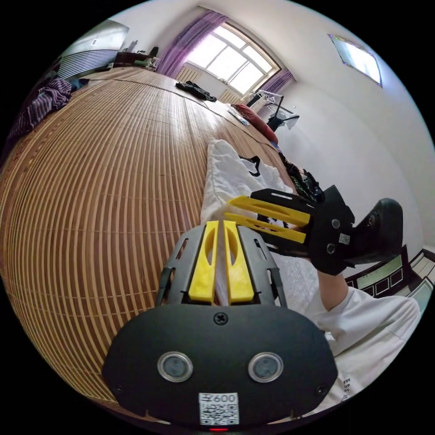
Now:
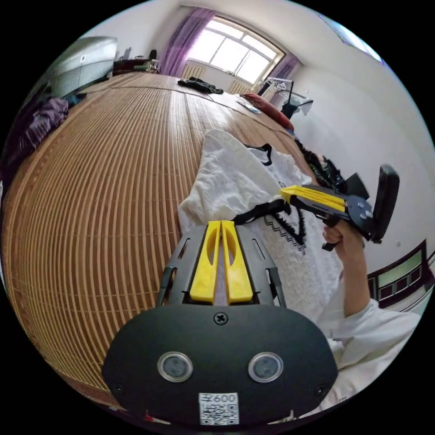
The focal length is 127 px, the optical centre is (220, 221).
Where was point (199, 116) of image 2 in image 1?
[197, 123]
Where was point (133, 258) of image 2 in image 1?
[147, 255]
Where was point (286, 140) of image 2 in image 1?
[271, 153]
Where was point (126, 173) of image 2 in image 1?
[134, 169]
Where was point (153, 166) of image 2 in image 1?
[160, 166]
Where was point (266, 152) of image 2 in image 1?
[254, 163]
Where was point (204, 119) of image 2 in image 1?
[201, 126]
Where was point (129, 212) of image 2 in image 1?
[140, 209]
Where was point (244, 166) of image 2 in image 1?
[240, 175]
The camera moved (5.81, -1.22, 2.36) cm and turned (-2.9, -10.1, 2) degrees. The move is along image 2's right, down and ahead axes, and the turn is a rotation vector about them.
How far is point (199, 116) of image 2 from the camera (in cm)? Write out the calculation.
Match in image 1: (197, 123)
Lens distortion: too large to triangulate
Depth by eye ≈ 47.1 cm
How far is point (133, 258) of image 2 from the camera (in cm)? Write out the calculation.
Match in image 1: (147, 255)
Lens distortion: too large to triangulate
Depth by eye ≈ 16.8 cm
